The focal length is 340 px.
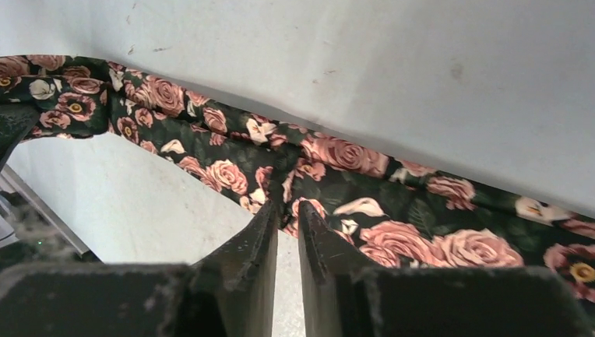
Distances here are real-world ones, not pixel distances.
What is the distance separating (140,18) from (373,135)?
0.569ft

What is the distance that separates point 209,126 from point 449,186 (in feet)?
0.453

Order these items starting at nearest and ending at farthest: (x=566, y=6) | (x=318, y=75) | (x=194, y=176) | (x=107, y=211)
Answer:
1. (x=566, y=6)
2. (x=318, y=75)
3. (x=194, y=176)
4. (x=107, y=211)

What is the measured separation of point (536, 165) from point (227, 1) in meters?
0.165

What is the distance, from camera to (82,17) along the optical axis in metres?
0.250

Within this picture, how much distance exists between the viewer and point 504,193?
0.136 m

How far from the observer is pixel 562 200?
0.129 metres

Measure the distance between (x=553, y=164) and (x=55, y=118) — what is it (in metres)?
0.287

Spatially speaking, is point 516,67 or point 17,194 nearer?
point 516,67

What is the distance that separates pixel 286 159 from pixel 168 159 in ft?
0.322

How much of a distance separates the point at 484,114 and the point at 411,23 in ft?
0.153

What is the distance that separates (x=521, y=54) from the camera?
12.2 cm

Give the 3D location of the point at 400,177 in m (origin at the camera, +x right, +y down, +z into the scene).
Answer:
(0.047, 0.004, 0.153)

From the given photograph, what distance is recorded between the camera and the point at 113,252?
0.340 metres

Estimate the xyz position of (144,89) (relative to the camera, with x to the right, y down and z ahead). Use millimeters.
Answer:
(-106, -54, 227)

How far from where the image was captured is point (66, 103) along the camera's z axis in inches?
8.96

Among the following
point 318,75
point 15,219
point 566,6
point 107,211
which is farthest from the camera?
point 15,219

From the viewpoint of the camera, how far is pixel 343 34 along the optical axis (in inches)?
6.01

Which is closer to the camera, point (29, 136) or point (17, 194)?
point (29, 136)

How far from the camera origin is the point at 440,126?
0.470 ft

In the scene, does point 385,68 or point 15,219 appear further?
point 15,219

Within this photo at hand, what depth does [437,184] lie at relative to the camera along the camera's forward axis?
0.481 ft

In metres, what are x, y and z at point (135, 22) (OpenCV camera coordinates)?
(-0.110, -0.099, 0.221)
